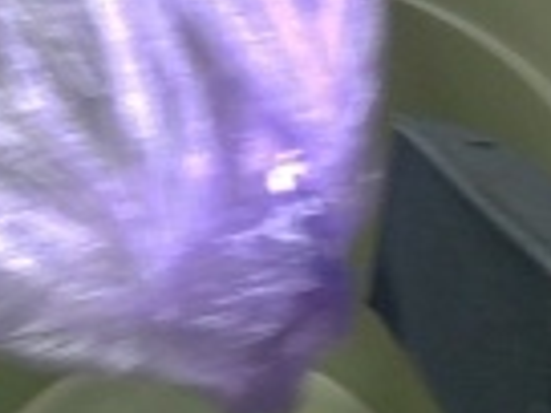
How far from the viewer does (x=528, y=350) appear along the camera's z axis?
82 mm

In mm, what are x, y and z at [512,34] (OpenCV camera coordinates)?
(50, -38, 207)

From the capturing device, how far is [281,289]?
10.5 cm

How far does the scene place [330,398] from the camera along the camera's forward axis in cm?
33.6

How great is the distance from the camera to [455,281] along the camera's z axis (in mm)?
94

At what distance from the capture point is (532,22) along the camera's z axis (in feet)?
0.658

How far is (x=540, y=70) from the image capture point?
20.2 cm

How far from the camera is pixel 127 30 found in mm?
116

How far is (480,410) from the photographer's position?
0.293 ft

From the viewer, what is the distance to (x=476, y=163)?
0.098 metres
